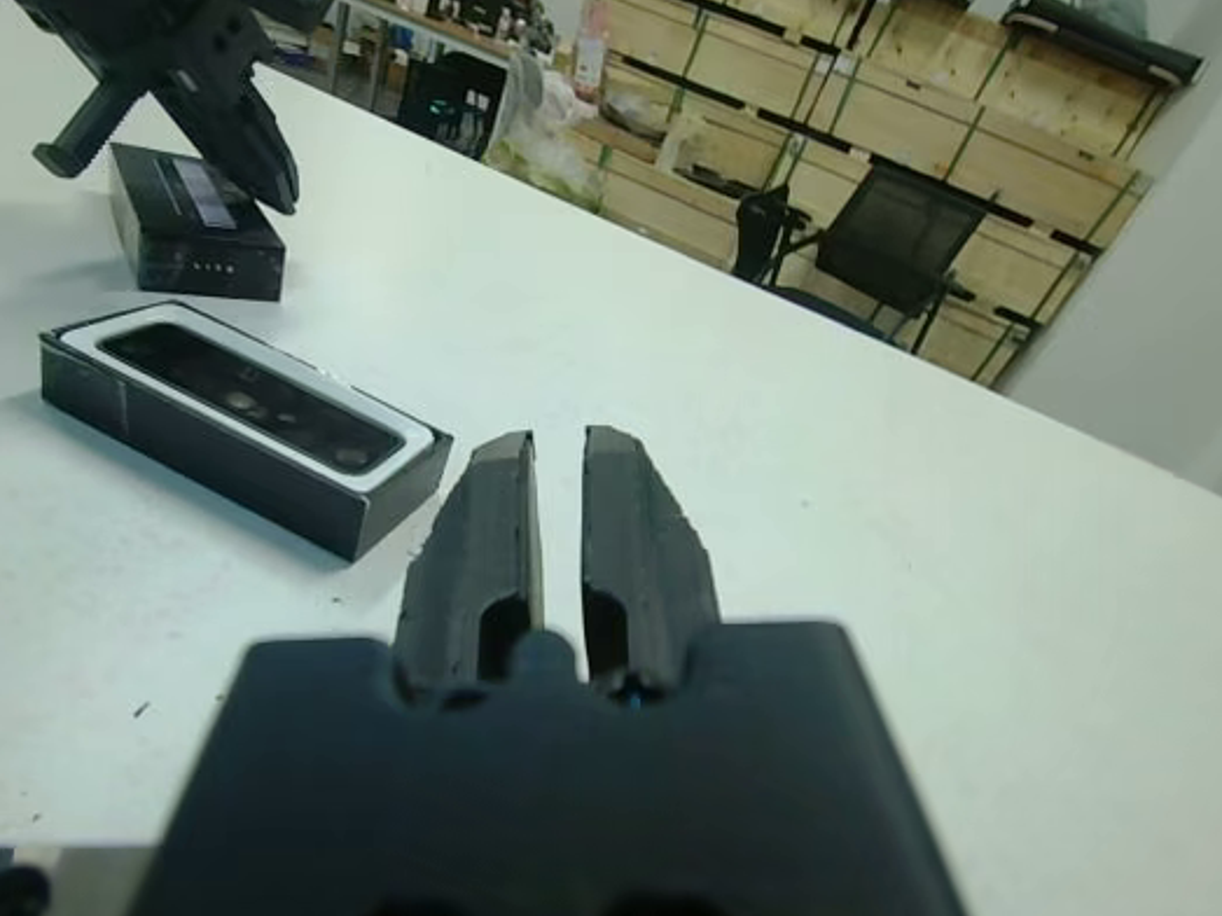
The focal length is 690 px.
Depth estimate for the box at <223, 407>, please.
7.5 in
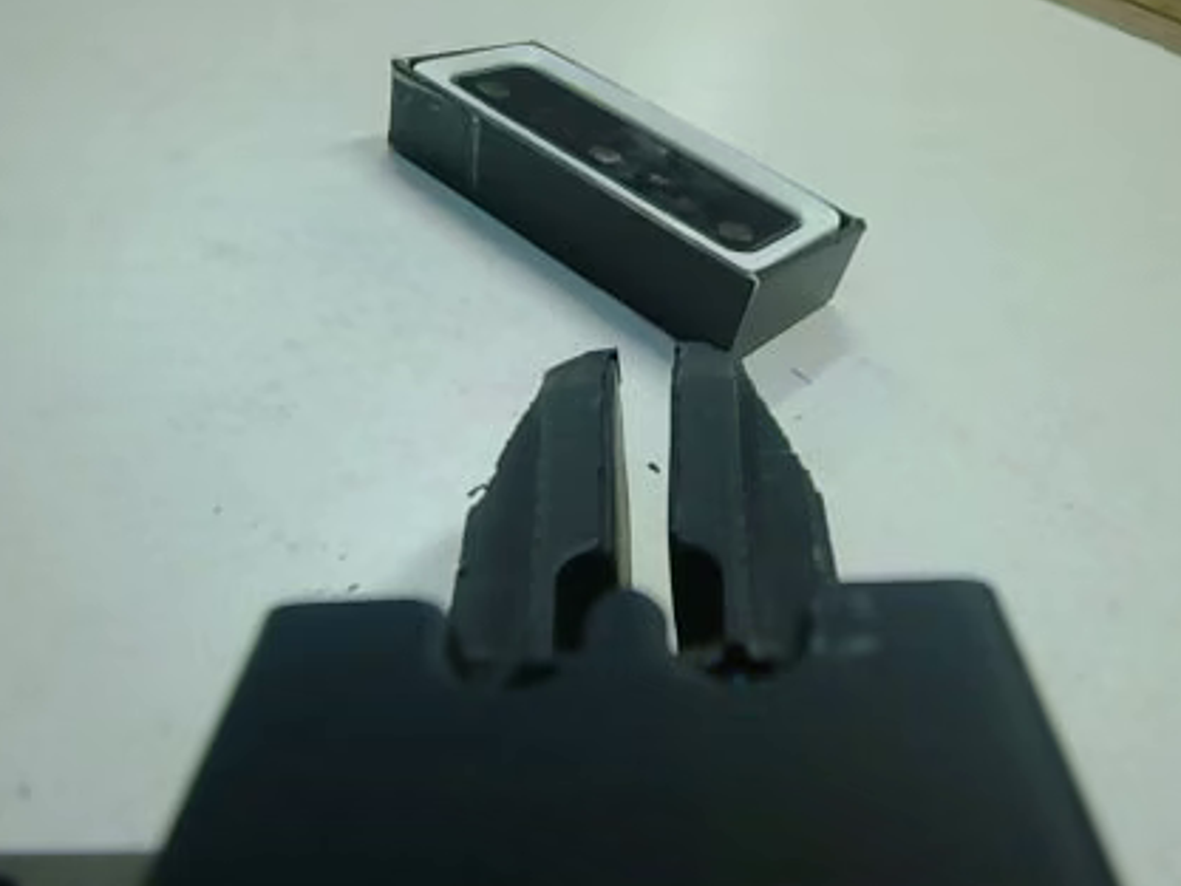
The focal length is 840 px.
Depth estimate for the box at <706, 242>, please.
6.5 in
